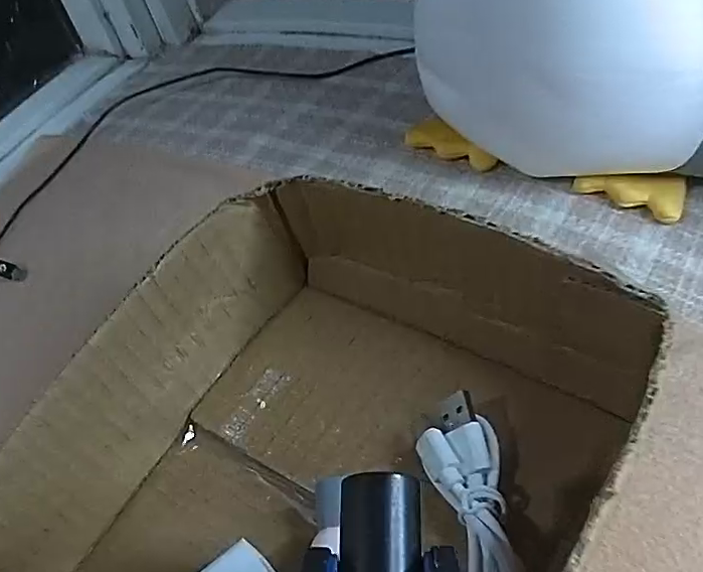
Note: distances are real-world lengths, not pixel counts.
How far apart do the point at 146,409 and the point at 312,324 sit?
2.98 inches

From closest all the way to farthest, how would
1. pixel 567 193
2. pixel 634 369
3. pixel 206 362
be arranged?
pixel 634 369, pixel 206 362, pixel 567 193

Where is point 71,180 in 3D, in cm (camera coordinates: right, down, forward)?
(-20.5, -8.5, 42.4)

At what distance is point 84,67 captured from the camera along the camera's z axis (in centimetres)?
54.2

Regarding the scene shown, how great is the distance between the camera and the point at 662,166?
25.9cm

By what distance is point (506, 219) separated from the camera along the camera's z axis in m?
0.29

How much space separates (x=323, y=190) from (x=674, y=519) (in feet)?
0.55

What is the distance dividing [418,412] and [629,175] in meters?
0.16

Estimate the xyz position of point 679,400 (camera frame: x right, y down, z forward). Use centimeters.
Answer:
(11.9, 3.8, 20.1)

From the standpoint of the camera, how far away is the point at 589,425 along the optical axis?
19.6 cm

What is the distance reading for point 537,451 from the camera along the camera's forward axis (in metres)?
0.20

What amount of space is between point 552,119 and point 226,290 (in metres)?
0.16

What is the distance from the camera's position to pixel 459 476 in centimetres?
17.9

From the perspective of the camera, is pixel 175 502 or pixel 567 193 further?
pixel 567 193

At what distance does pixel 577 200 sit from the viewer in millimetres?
284

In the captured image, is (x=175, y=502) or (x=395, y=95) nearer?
(x=175, y=502)

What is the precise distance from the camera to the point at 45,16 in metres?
0.51

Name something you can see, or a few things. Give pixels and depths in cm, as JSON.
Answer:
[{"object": "cardboard box", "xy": [135, 331], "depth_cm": 21.5}]
